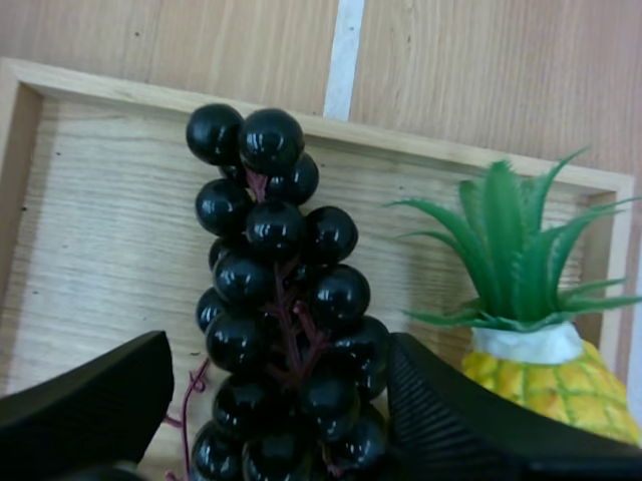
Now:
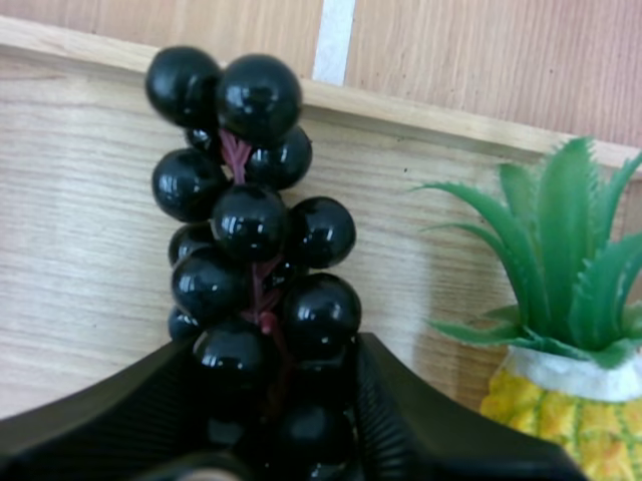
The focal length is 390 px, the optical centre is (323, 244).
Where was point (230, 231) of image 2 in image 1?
[260, 235]
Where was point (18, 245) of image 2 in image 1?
[84, 251]
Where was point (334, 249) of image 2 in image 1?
[341, 246]
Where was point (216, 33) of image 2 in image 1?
[244, 79]
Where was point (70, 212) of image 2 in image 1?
[126, 225]
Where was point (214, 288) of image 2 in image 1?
[247, 279]
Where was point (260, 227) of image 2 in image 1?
[284, 231]
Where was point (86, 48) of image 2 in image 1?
[147, 96]
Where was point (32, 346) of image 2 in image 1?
[93, 335]
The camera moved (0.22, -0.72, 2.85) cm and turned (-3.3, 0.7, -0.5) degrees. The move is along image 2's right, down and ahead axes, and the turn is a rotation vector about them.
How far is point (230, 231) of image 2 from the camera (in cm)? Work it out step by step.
Same point in image 1: (260, 235)
Lens distortion: small
Corrected for the turn = (260, 235) rotated by (3.3, -0.7, 0.5) degrees = (255, 212)
Parallax in x = 255 - 230 = 25 px
Pixels from centre = 255 - 323 = -68 px
Depth = (focal length * move right - pixels from centre * move ahead) / parallax = (390 * 0.22 - (-68) * 2.85) / 25 = (85.8 - (-193.8)) / 25 = 279.6 / 25 = 11.2 cm
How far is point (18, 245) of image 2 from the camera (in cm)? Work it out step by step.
Same point in image 1: (84, 251)
Lens distortion: small
Corrected for the turn = (84, 251) rotated by (3.3, -0.7, 0.5) degrees = (77, 226)
Parallax in x = 77 - 18 = 59 px
Pixels from centre = 77 - 323 = -246 px
Depth = (focal length * move right - pixels from centre * move ahead) / parallax = (390 * 0.22 - (-246) * 2.85) / 59 = (85.8 - (-701.1)) / 59 = 786.9 / 59 = 13.3 cm
